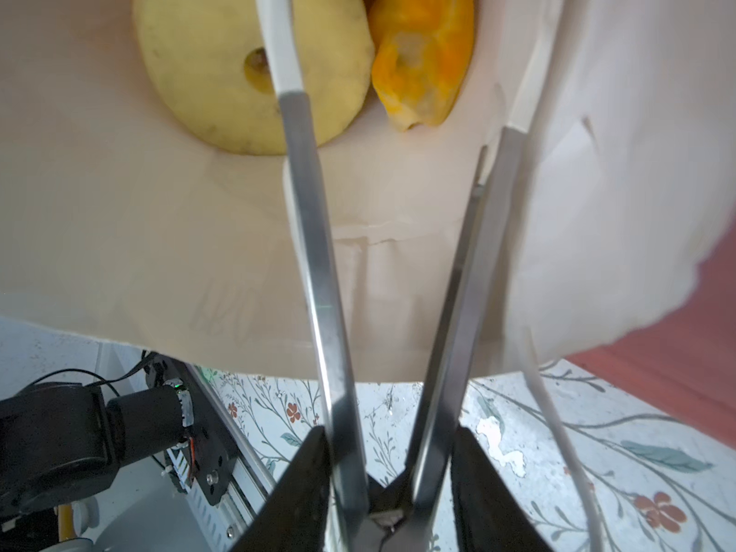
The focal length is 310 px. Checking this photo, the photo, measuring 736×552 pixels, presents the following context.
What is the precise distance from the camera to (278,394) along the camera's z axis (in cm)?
27.8

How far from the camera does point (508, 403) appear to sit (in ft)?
0.523

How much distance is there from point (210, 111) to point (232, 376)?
25.5 centimetres

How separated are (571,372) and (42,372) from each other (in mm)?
755

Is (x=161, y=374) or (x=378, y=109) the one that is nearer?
(x=378, y=109)

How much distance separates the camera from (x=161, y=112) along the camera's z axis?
0.137 meters

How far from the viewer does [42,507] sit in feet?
0.867

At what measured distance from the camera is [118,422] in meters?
0.309

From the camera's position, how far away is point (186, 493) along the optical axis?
388mm

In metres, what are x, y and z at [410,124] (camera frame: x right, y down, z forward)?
(0.019, -0.062, 0.133)

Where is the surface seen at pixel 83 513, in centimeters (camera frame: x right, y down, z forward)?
(-50.8, 39.9, 60.7)

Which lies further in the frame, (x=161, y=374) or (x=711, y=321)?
(x=161, y=374)

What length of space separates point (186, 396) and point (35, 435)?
11.0cm

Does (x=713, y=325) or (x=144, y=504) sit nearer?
(x=713, y=325)

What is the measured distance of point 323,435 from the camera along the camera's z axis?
8.9 centimetres

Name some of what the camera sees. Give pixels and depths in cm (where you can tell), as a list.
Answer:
- yellow ring bread [220, 71]
- orange bread [423, 58]: 11.5 cm

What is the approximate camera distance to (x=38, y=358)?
0.540m

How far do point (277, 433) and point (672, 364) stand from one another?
0.276 metres
